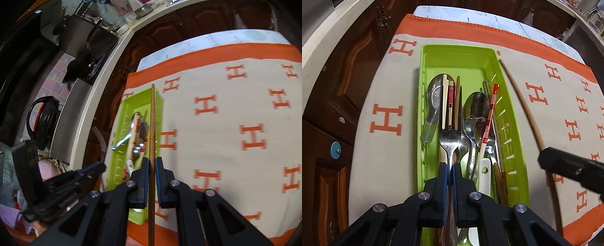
What is the depth value of the red-and-white striped chopstick at (489,115)? Roughly is fine. 19 cm
Say which is more distant from the camera: the spot at (452,7) or the stainless steel four-tined fork at (448,141). the spot at (452,7)
Work out how far the white-handled utensil at (484,168) is from the camera's viewpoint. Roughly is fine. 15 cm
what depth is the spot at (527,99) at
Roughly is fine. 24 cm
